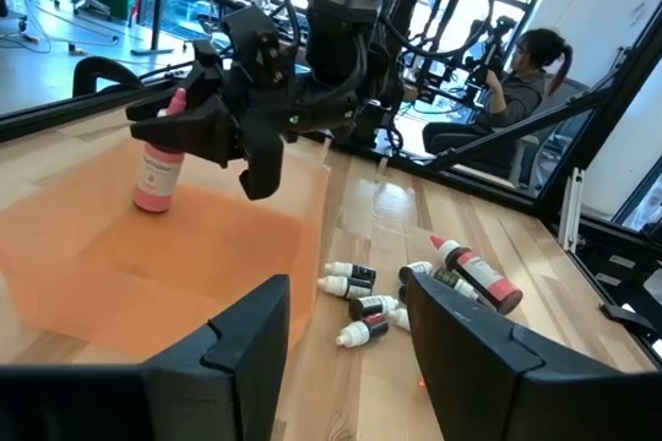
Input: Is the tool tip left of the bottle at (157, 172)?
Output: No
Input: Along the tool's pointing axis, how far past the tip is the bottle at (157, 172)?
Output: 251 millimetres
